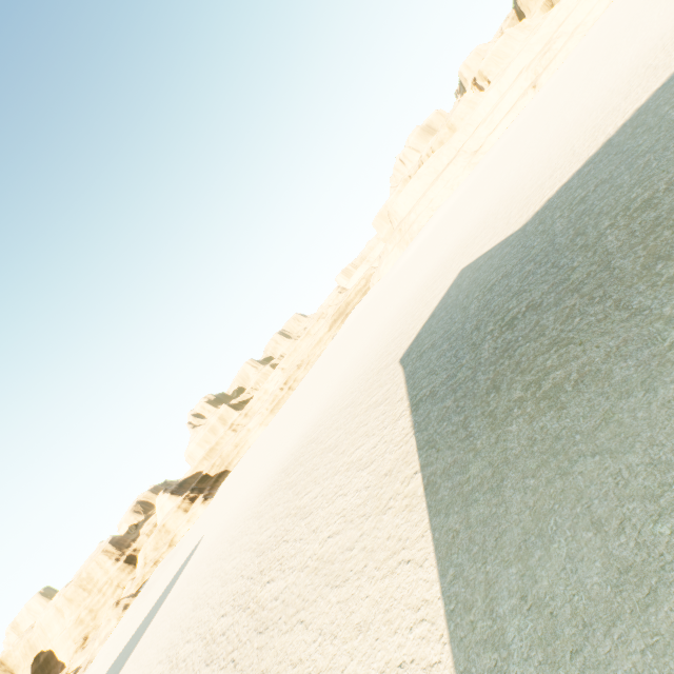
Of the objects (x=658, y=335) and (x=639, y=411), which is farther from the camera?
(x=658, y=335)

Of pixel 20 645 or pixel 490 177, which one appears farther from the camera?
pixel 20 645

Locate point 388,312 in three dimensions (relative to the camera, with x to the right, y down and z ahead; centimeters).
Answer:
(509, -247, 3359)

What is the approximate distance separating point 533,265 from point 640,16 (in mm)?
31115

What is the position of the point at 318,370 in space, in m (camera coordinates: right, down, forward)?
(-3.48, 6.27, 63.69)

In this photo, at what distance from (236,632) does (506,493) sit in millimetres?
10643

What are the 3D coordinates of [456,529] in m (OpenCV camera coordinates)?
(2.01, 3.24, 5.68)

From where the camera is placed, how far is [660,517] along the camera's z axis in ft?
11.1

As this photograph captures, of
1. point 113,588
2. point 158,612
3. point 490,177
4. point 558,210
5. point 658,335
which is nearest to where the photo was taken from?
point 658,335

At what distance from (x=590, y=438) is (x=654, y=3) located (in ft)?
121

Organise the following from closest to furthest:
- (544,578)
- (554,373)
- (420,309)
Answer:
(544,578) < (554,373) < (420,309)

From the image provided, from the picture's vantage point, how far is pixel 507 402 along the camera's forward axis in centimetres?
687

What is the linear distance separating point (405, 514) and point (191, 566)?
31708mm

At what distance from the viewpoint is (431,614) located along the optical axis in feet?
16.2

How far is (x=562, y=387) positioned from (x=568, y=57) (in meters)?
80.8

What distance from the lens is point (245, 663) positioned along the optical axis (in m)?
8.78

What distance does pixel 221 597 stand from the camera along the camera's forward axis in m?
14.9

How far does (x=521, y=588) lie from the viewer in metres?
4.09

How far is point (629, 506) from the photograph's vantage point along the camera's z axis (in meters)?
3.71

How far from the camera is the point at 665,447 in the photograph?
12.5ft

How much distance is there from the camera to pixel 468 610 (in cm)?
450

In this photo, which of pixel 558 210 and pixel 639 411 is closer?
pixel 639 411

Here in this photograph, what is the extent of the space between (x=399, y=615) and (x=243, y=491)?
3287 cm
